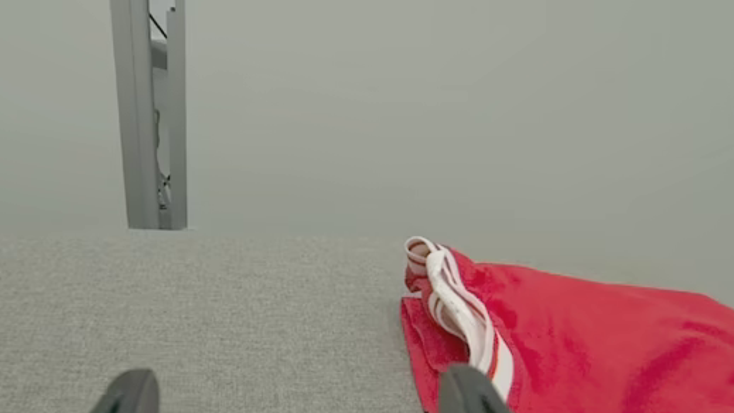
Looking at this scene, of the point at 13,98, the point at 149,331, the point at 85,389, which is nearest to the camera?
the point at 85,389

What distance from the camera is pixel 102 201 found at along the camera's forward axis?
764 mm

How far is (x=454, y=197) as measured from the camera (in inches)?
32.67

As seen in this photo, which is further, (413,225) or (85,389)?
(413,225)

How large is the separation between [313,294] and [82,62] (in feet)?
1.489

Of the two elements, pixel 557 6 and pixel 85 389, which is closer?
pixel 85 389

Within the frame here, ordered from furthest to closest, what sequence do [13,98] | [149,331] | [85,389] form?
[13,98], [149,331], [85,389]

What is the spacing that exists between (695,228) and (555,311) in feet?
2.001

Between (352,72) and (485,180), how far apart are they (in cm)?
19.5

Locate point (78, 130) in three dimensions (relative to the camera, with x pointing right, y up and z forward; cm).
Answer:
(-30.8, 8.2, 73.5)

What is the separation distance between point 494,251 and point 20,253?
56.4cm

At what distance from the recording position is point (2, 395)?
27.0 cm

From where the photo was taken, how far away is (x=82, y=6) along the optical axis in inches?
27.46

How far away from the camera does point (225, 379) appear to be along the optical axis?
11.95 inches

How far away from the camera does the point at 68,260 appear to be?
0.406m

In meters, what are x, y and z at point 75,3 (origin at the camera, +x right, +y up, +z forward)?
(-0.287, 0.199, 0.695)

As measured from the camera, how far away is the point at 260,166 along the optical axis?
2.587ft

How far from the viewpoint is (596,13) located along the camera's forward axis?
2.557ft

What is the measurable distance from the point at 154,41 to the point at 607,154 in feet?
1.669

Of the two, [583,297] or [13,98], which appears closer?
[583,297]

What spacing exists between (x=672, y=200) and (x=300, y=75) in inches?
17.93

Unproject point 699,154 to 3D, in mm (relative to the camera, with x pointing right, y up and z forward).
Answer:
(371, 54, 848)

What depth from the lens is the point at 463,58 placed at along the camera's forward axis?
77.7 centimetres
